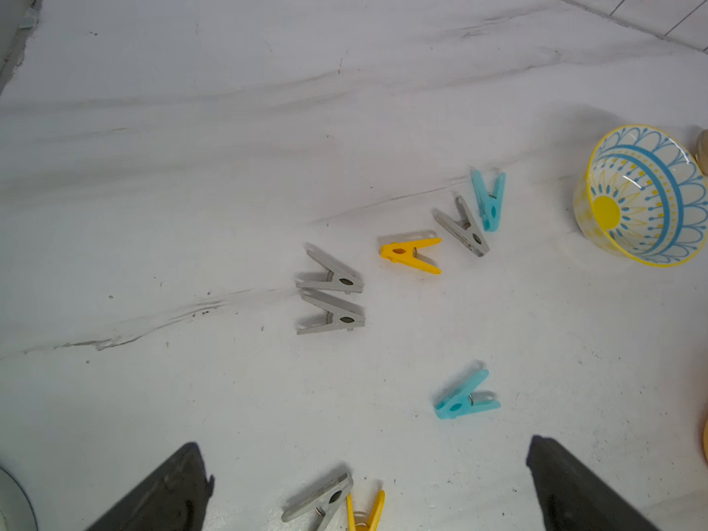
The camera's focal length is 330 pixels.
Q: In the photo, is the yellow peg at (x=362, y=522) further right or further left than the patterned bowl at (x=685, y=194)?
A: left
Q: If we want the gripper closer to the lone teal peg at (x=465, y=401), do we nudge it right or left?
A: right
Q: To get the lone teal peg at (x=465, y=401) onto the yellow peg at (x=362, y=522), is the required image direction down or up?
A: down
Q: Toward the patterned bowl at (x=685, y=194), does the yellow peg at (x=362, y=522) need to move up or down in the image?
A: up
